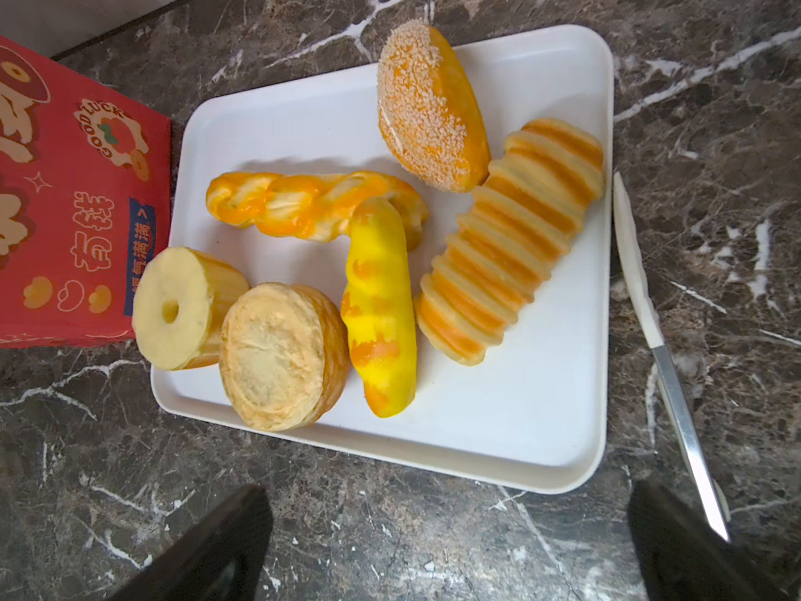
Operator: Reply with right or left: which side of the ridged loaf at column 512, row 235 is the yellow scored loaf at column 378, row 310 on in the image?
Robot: left
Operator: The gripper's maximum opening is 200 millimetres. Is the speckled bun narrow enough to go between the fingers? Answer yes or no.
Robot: yes
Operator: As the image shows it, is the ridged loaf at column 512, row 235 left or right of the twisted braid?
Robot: right
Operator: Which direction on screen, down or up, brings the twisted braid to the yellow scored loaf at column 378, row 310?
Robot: down
